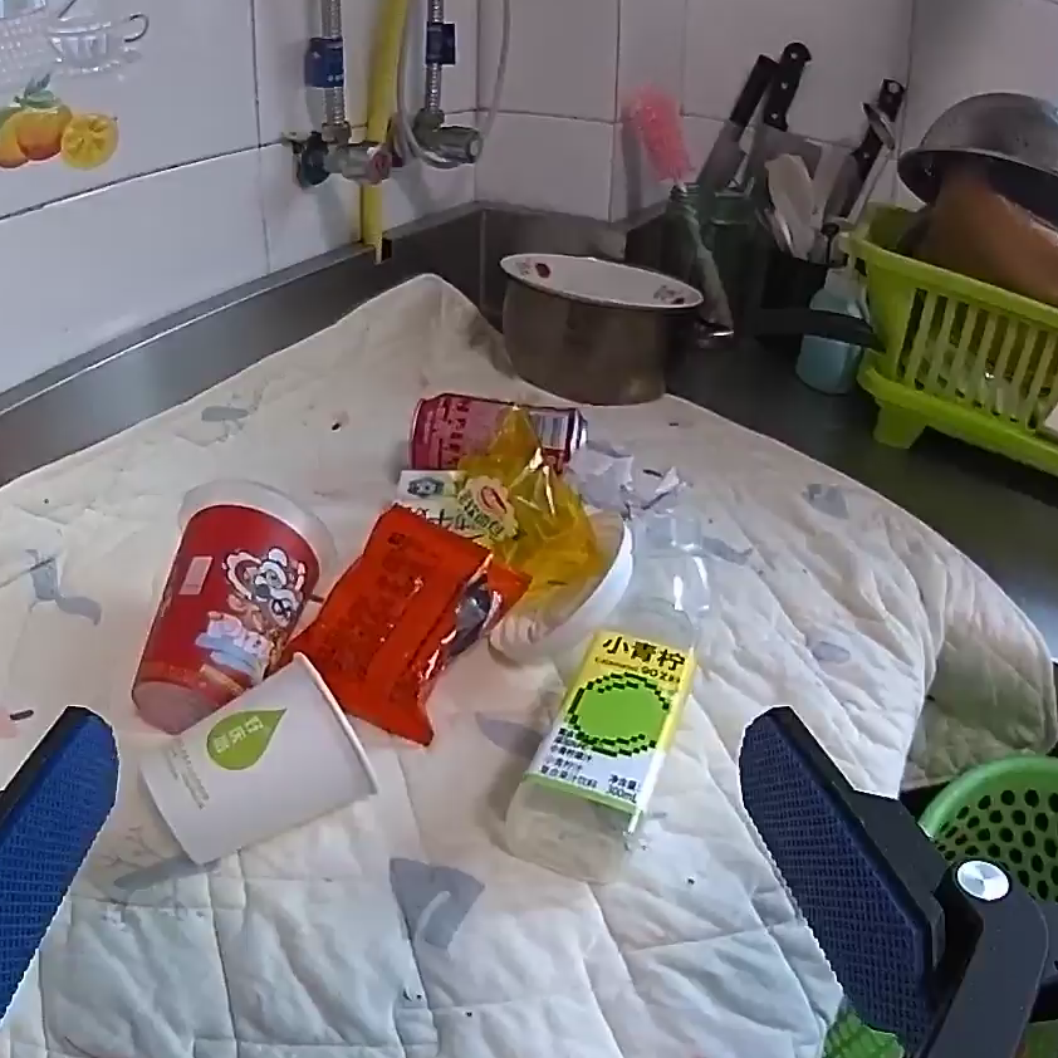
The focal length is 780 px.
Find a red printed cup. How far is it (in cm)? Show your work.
Location: (250, 554)
Opposite edges: (162, 593), (290, 629)
Size in the image = sqrt((290 - 162)^2 + (629 - 593)^2) = 133 px
True size: about 6.5 cm
Distance = focal length * true size / size in the image = 780 * 6.5 / 133 = 38.1 cm
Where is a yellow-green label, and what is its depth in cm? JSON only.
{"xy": [236, 741], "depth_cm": 28.5}
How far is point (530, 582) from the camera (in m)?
0.394
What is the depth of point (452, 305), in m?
0.762
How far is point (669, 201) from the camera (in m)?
0.740
